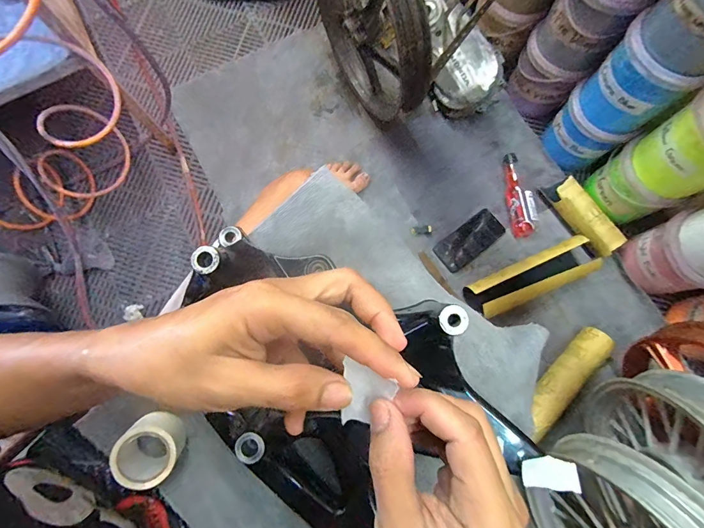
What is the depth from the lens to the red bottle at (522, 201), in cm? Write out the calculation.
Edge pixels: (510, 153), (527, 237)
True size across the line of sight ≈ 20.1 cm
Size in the image = √((527 − 510)² + (237 − 153)²) = 86 px
Focal length ≈ 380 px
Depth = focal length × true size / size in the image = 380 × 20.1 / 86 = 88.8 cm
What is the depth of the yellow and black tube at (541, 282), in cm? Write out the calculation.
Edge pixels: (465, 299), (589, 242)
True size across the line of sight ≈ 29.9 cm
Size in the image = √((589 − 465)² + (299 − 242)²) = 136 px
Depth = focal length × true size / size in the image = 380 × 29.9 / 136 = 83.5 cm
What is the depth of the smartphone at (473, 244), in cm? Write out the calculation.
Edge pixels: (441, 262), (497, 219)
True size across the line of sight ≈ 16.6 cm
Size in the image = √((497 − 441)² + (262 − 219)²) = 71 px
Depth = focal length × true size / size in the image = 380 × 16.6 / 71 = 88.8 cm
